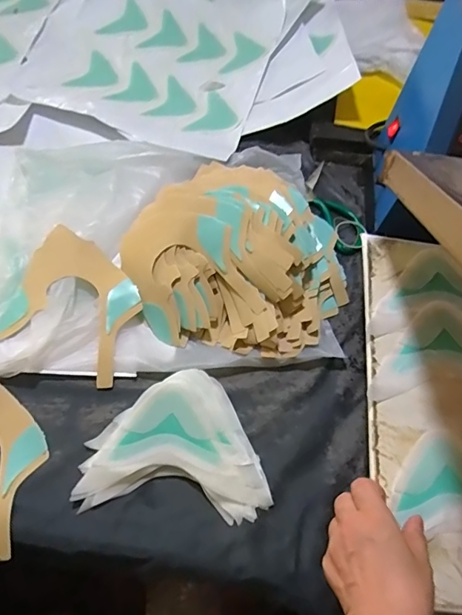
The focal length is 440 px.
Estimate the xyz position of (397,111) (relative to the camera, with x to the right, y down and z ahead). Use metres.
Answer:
(0.231, -0.273, 0.615)

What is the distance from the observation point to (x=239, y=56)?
79.7 centimetres

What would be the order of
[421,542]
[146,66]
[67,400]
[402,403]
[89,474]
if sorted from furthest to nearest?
[146,66] → [67,400] → [89,474] → [402,403] → [421,542]

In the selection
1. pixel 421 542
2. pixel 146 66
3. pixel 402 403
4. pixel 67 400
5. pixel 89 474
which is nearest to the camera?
pixel 421 542

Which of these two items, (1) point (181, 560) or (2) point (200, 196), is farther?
(2) point (200, 196)

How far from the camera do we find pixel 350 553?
339 mm

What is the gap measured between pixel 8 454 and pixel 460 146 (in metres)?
0.626

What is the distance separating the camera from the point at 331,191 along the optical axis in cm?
72.1

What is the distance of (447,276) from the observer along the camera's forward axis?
1.715 feet

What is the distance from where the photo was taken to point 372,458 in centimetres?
43.0

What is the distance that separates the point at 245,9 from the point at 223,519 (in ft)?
2.915

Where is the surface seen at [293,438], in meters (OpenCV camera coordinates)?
(0.077, 0.162, 0.548)

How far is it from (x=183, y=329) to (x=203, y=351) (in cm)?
4.0

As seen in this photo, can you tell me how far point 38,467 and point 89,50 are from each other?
717 millimetres

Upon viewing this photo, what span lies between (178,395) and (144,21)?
0.730m

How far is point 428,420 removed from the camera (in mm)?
447

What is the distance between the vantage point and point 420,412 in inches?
17.73

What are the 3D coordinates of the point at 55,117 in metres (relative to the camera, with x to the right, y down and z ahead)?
(-0.286, -0.309, 0.722)

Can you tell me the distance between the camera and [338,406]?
1.855ft

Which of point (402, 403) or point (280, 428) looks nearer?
point (402, 403)

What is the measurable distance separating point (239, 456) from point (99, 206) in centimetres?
38.9

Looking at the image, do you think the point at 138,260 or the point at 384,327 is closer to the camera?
the point at 384,327

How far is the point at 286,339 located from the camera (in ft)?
1.932
